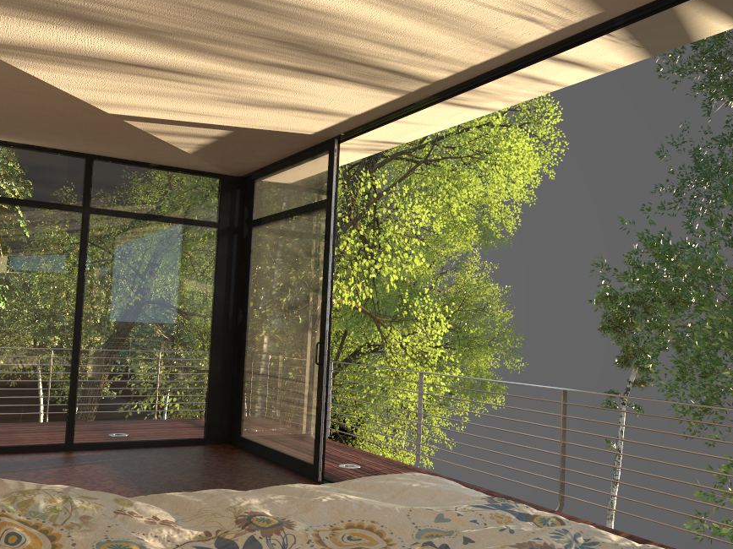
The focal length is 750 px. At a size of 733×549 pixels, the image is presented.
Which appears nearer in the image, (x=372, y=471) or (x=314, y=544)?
(x=314, y=544)

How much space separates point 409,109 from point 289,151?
1576 mm

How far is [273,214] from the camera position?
6.40 metres

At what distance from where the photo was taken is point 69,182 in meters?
6.38

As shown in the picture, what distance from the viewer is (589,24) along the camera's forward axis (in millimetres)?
3267

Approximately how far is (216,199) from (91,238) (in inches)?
45.2

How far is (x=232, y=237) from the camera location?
7046mm

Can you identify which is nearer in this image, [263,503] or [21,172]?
[263,503]

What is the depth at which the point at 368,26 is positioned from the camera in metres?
3.08

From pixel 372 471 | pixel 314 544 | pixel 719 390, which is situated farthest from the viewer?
pixel 719 390

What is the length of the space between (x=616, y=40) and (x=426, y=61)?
0.92 m

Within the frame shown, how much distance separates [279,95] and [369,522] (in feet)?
9.07

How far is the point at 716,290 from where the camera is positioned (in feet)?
33.0

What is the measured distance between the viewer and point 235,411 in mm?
6917

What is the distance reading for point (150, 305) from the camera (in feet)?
21.9

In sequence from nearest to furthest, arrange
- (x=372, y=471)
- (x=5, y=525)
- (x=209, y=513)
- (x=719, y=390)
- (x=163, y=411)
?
(x=5, y=525) → (x=209, y=513) → (x=372, y=471) → (x=163, y=411) → (x=719, y=390)

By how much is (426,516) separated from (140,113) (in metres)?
3.13

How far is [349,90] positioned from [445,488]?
2.47 meters

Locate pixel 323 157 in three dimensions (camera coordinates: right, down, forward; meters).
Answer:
(-0.32, -0.88, 5.65)

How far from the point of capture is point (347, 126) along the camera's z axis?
5.13m

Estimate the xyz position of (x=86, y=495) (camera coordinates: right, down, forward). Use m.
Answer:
(-0.67, 0.53, 1.83)

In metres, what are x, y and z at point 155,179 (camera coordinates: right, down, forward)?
(-1.86, -0.84, 6.73)
